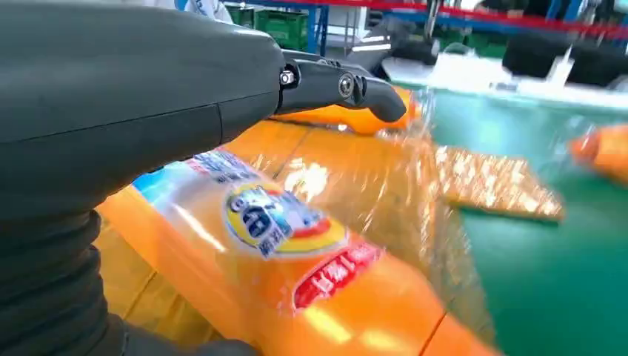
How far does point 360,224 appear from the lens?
0.281 metres

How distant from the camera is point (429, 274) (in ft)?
0.783

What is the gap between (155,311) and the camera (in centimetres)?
18.9

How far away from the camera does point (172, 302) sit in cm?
19.6
